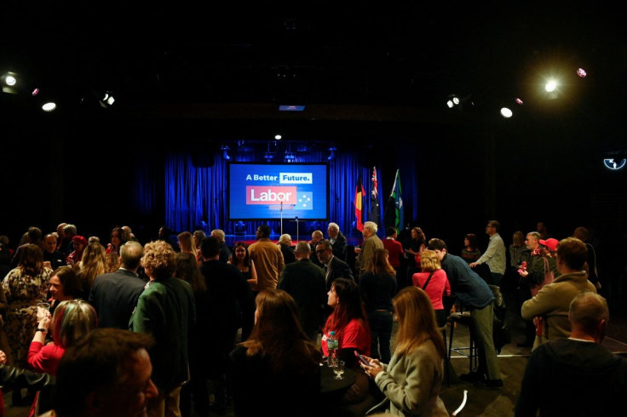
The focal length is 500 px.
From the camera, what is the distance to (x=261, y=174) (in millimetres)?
15789

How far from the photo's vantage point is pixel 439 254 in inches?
189

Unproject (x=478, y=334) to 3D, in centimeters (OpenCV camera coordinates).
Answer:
(161, 123, 484)

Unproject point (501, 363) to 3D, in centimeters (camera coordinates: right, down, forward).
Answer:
(213, 177, 564)

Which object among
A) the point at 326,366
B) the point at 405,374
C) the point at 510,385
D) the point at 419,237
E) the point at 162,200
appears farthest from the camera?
the point at 162,200

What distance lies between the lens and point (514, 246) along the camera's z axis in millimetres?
7715

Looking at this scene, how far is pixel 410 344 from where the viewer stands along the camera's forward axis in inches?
97.4

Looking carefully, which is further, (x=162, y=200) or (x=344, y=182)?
(x=344, y=182)

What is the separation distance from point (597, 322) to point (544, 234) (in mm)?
8095

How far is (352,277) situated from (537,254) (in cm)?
200

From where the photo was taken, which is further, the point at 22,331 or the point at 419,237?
the point at 419,237

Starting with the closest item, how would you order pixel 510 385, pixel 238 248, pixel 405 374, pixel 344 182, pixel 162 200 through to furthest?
pixel 405 374
pixel 510 385
pixel 238 248
pixel 162 200
pixel 344 182

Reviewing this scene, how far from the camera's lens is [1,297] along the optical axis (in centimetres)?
398

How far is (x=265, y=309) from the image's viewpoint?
2.22m

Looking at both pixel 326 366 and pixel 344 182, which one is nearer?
pixel 326 366

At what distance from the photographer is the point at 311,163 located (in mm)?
16109

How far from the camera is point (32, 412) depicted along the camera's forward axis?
268 centimetres

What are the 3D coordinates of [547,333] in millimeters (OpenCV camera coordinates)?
(1447, 772, 3070)

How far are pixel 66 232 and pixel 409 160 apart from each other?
850 centimetres

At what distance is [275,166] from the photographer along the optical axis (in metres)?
15.8

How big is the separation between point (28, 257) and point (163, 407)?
2.00 metres

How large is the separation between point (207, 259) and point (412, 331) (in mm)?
2192

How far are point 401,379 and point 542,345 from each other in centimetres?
70
